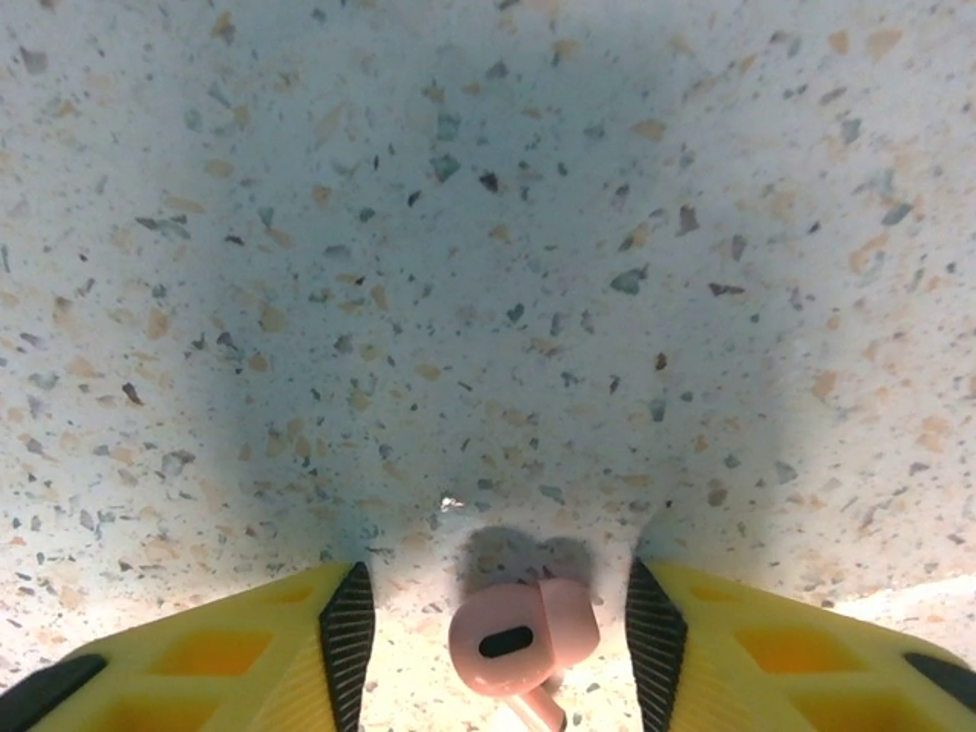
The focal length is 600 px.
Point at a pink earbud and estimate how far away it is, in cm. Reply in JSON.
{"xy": [523, 633], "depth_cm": 8.7}
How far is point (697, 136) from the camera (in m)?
0.07
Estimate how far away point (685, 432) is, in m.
0.08
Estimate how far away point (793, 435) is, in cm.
8.1
